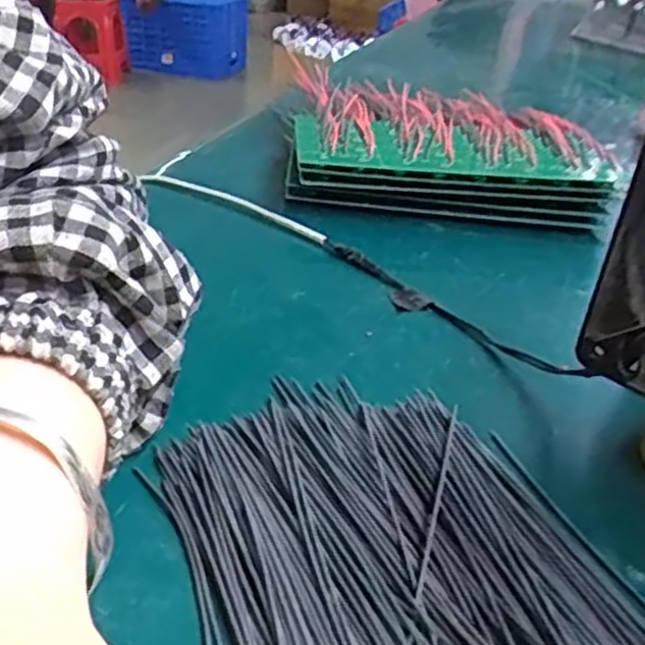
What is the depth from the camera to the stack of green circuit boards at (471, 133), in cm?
52.1
